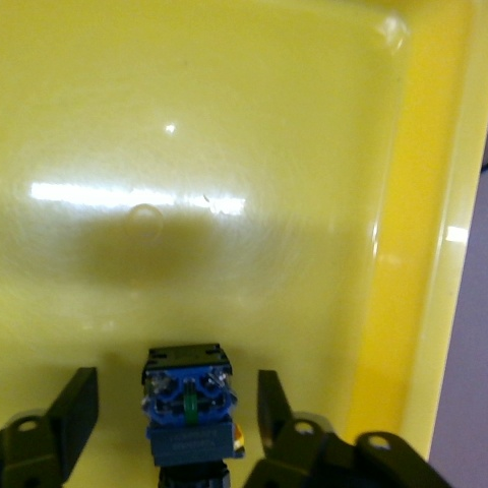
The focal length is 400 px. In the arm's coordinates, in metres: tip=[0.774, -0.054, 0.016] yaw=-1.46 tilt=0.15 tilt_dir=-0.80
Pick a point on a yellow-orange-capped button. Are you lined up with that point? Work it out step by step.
Yellow-orange-capped button: at (185, 408)
Spot straight below the gripper: (180, 388)
Error right in the picture ≈ 0.002 m
Error up in the picture ≈ -0.003 m
Picture right, in the arm's axes = (cos(yaw), sin(yaw)) = (cos(-1.46), sin(-1.46)) = (0.111, -0.994)
Picture up, in the arm's axes = (-sin(yaw), cos(yaw)) = (0.994, 0.111)
Move = error right * picture right + error up * picture up = 0.002 * (0.111, -0.994) + (-0.003) * (0.994, 0.111) = (-0.003, -0.002) m
New position = tip + move = (0.774, -0.054) + (-0.003, -0.002) = (0.771, -0.056) m
Length of the move = sqrt((-0.003)^2 + (-0.002)^2) = 0.004 m
Lined up (within 0.02 m)? 0.004 < 0.02, so yes
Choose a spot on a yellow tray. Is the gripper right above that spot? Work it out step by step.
Yellow tray: at (183, 153)
Spot straight below the gripper: (180, 388)
Error right in the picture ≈ 0.003 m
Error up in the picture ≈ 0.099 m
Picture right, in the arm's axes = (cos(yaw), sin(yaw)) = (cos(-1.46), sin(-1.46)) = (0.111, -0.994)
Picture up, in the arm's axes = (-sin(yaw), cos(yaw)) = (0.994, 0.111)
Move = error right * picture right + error up * picture up = 0.003 * (0.111, -0.994) + 0.099 * (0.994, 0.111) = (0.099, 0.008) m
New position = tip + move = (0.774, -0.054) + (0.099, 0.008) = (0.873, -0.046) m
Length of the move = sqrt(0.099^2 + 0.008^2) = 0.099 m
Lined up (within 0.02 m)? 0.099 >= 0.02, so no
